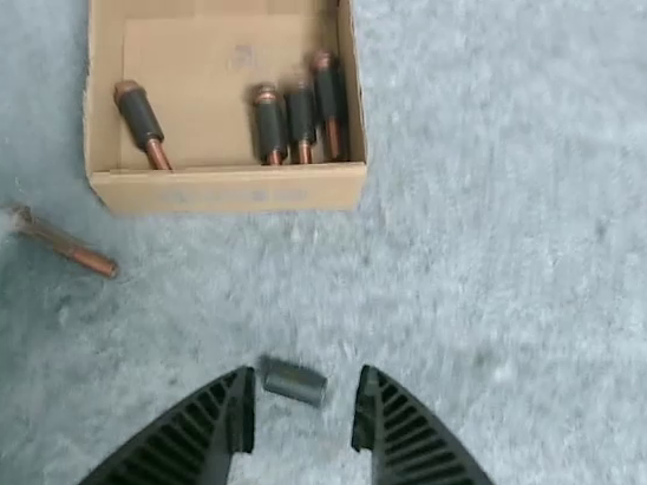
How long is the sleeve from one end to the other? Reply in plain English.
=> Around 4.2 cm, longest side.
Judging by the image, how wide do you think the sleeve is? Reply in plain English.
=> I'd put it at 1.9 cm.
